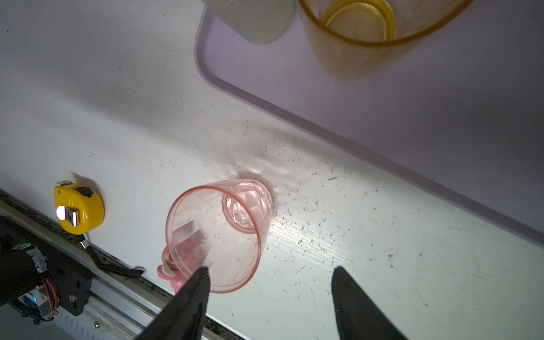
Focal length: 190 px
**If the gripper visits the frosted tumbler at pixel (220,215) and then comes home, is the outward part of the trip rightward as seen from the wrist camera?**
no

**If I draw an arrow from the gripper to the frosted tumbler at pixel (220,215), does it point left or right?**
left

